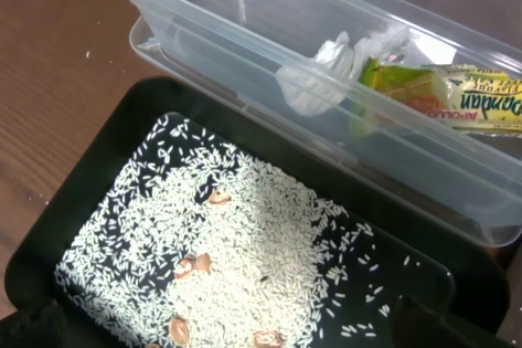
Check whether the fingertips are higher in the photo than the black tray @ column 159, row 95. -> no
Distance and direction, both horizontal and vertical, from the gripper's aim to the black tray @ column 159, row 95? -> 49mm left, 16mm up
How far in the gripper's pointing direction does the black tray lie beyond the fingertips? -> 206mm
